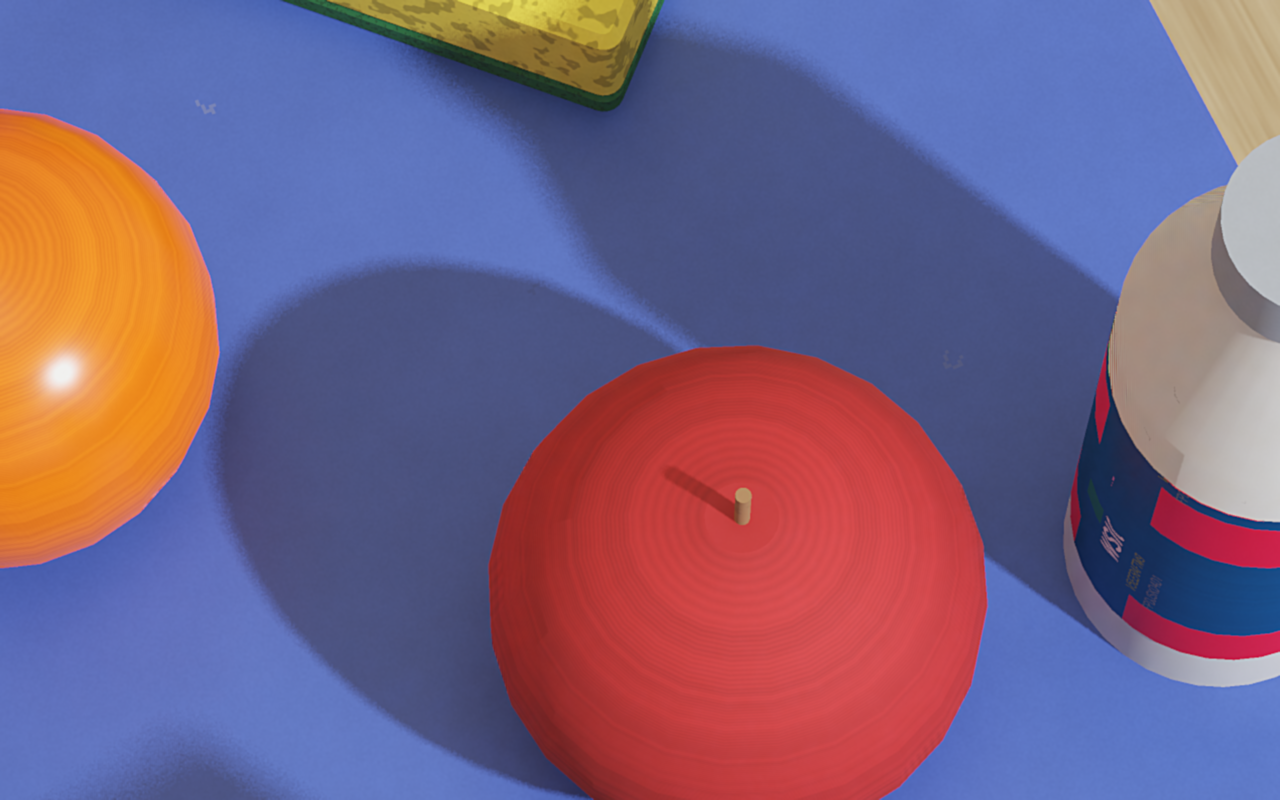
Judging by eye, the surface at column 166, row 602 is 81.5 cm from the camera.
The estimated depth of the surface at column 728, row 742 from the camera is 74.2 cm.
The distance of the surface at column 900, row 749 from the surface at column 264, row 642 is about 12.1 cm.
